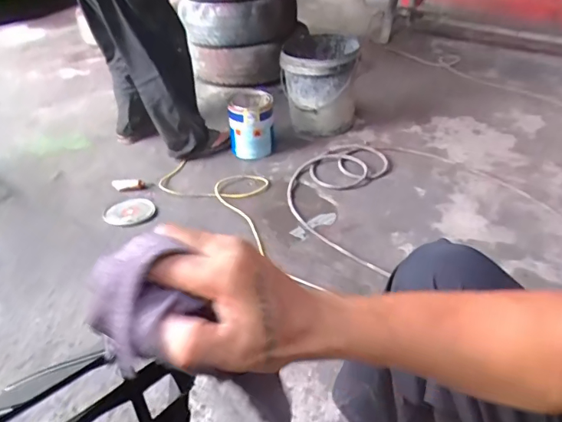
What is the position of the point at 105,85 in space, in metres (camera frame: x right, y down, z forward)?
(-0.936, -0.668, 2.528)

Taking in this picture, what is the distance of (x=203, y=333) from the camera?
0.287 meters

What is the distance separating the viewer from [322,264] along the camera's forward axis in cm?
126.4

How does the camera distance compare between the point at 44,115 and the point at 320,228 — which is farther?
the point at 44,115

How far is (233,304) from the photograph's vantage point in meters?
0.294

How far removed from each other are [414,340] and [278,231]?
3.515ft

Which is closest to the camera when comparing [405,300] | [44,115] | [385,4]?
[405,300]

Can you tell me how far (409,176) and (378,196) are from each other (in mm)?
161

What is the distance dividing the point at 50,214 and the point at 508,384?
58.29 inches

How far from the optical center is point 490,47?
2.217 meters

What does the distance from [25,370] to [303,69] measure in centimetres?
120.0

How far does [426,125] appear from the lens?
5.866 feet

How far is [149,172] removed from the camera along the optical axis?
67.97 inches

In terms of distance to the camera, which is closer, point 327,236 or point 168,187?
point 327,236

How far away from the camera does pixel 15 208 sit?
157.2cm

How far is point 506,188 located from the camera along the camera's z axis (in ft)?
4.924

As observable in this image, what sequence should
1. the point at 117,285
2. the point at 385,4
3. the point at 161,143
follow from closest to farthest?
1. the point at 117,285
2. the point at 161,143
3. the point at 385,4

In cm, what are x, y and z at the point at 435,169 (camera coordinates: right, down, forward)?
(51.5, -13.6, 157.8)

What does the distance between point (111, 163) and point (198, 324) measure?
161.2cm

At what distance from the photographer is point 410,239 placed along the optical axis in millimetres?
1336

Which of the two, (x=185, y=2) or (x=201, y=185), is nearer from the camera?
(x=201, y=185)

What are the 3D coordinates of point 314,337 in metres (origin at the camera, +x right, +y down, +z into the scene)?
(0.023, 0.085, 0.320)

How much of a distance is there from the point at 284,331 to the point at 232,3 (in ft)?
6.445
